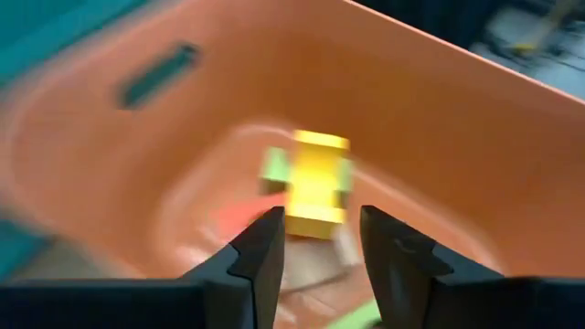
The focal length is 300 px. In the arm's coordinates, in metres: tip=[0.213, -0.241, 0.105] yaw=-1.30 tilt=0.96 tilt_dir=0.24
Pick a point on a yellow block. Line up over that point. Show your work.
Yellow block: at (317, 184)
Where the gripper would land: (302, 278)
Error right in the picture ≈ 0.008 m
Error up in the picture ≈ 0.050 m
Picture right, in the arm's axes = (cos(yaw), sin(yaw)) = (cos(-1.30), sin(-1.30)) = (0.267, -0.964)
Picture up, in the arm's axes = (-sin(yaw), cos(yaw)) = (0.964, 0.267)
Move = error right · picture right + error up · picture up = 0.008 · (0.267, -0.964) + 0.050 · (0.964, 0.267) = (0.050, 0.006) m
Goal = tip + move = (0.213, -0.241) + (0.050, 0.006) = (0.263, -0.235) m
Distance to move = √(0.050² + 0.006²) = 0.050 m
Lined up before moving (within 0.02 m)? 0.050 ≥ 0.02, so no
